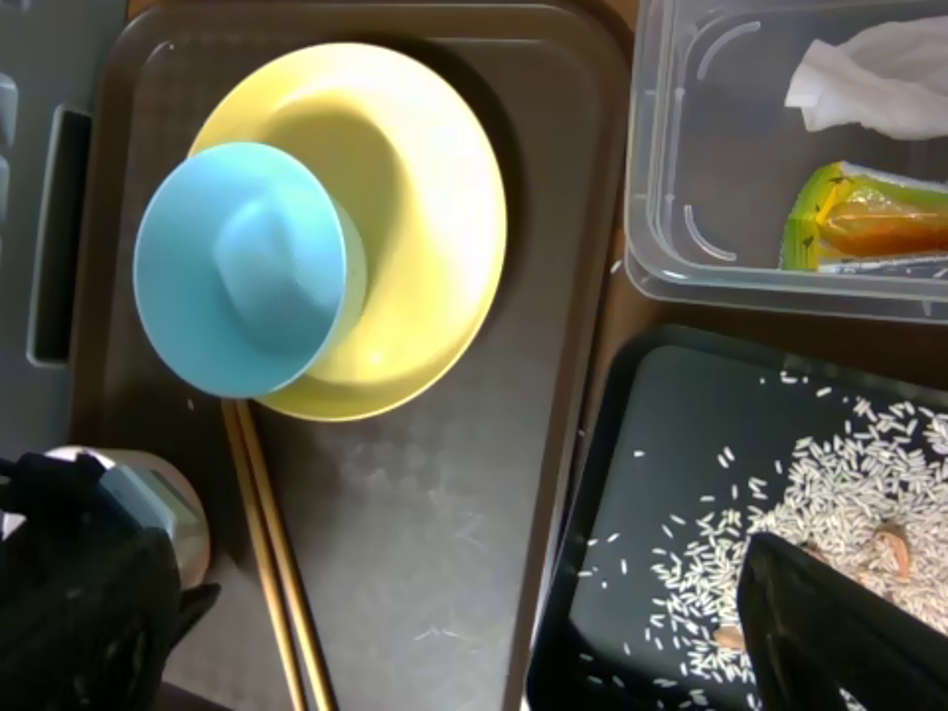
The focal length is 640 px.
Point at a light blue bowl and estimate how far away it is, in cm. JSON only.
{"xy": [245, 267], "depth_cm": 34.8}
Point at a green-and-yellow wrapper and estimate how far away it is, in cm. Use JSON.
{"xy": [931, 218], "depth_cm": 23.4}
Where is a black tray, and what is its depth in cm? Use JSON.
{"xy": [654, 455], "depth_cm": 29.1}
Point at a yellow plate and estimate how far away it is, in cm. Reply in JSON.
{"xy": [415, 218], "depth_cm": 31.9}
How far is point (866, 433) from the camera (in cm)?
26.4
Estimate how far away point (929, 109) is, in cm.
23.5
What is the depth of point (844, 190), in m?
0.244
